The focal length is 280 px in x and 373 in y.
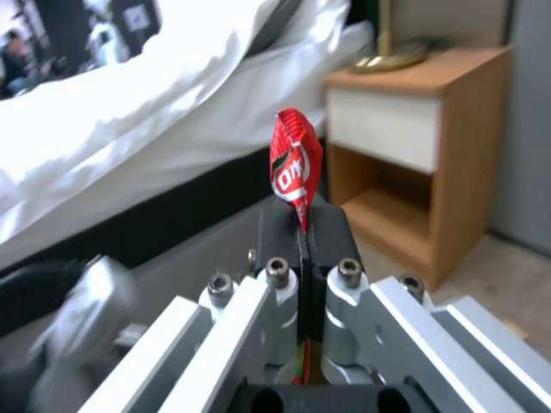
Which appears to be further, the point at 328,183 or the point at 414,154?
the point at 328,183

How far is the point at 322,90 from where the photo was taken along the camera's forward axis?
3.017 ft

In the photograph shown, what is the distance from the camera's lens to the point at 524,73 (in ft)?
2.392

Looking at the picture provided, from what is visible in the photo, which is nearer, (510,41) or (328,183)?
(510,41)

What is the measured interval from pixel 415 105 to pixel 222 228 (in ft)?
1.925

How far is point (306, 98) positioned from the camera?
2.940ft

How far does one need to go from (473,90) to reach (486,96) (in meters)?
0.074

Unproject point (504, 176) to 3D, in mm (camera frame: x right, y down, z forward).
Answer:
(695, -75, 840)

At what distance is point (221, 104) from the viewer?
76.5 centimetres

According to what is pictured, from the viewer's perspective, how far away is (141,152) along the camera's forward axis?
678 mm

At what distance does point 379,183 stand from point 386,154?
1.147 ft

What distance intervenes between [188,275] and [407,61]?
780 mm

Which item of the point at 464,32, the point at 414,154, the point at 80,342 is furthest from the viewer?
the point at 464,32

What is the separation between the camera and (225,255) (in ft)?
2.929

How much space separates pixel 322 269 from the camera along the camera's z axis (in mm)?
99

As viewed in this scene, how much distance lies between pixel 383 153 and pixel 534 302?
462 mm

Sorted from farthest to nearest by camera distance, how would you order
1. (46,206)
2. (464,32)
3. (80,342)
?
(464,32), (46,206), (80,342)

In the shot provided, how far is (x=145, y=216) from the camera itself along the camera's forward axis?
2.436 feet

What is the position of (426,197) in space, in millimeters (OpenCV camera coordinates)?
(540, -31, 998)

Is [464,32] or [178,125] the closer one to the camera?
[178,125]

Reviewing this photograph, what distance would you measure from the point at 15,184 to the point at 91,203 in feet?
0.445

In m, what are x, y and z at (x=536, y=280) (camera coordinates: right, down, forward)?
(0.694, 0.142, 0.738)

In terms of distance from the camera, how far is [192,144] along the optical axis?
2.461 feet
